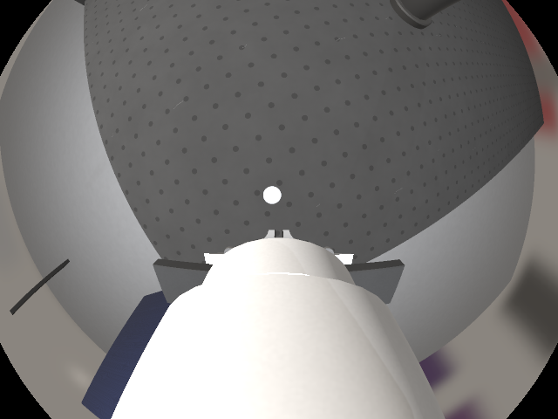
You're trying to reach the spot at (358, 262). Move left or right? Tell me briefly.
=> Should be right.
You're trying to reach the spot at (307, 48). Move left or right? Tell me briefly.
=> Should be right.
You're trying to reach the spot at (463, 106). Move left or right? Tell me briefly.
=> Should be right.
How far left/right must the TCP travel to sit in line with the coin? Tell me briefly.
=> Roughly 0.4 in to the left.
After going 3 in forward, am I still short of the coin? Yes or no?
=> Yes.
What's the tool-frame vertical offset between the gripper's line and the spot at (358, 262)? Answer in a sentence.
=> The spot at (358, 262) is 5.0 in down.
